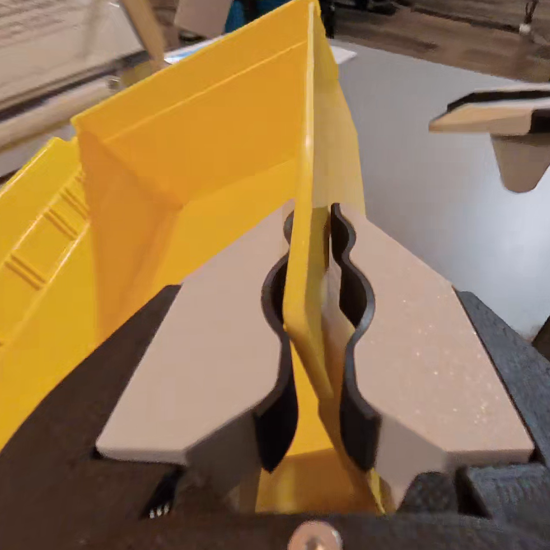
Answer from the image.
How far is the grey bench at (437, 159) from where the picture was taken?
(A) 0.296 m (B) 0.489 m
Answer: (B)
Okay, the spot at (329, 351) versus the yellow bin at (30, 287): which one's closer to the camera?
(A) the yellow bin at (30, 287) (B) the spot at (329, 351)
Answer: (B)
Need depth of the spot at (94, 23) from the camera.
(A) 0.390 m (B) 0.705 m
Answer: (A)
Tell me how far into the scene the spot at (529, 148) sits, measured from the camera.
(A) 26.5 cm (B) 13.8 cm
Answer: (A)
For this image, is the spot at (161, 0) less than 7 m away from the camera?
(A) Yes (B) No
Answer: (A)
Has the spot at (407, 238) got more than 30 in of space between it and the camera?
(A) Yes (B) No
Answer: (B)
